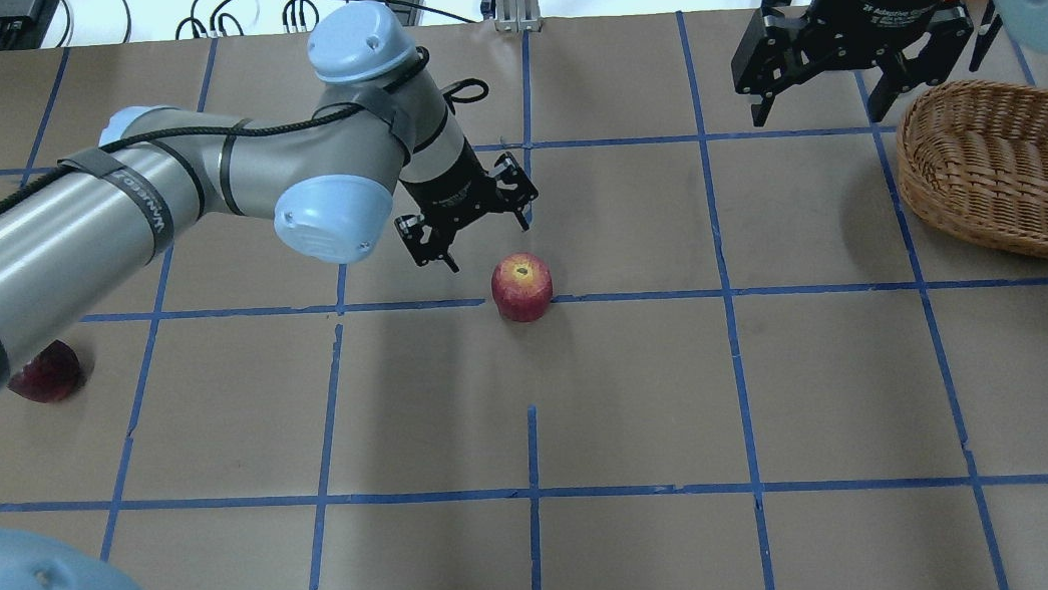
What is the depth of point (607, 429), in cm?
80.8
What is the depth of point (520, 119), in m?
1.000
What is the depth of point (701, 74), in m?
1.025
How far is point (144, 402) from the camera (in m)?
0.859
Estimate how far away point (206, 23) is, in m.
1.170
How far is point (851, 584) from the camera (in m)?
0.731
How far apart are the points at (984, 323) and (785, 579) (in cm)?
39.7
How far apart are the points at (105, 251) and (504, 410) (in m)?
0.494
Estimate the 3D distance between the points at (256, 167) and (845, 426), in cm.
67.7
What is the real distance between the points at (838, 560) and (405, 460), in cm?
48.2
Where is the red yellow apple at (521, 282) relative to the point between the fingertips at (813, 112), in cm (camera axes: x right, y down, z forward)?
-23.3, 12.6, 26.4
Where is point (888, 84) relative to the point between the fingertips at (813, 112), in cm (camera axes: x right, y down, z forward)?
4.2, -1.2, -3.3
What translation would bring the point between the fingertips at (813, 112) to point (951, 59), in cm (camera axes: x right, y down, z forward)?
6.4, -1.6, -7.5
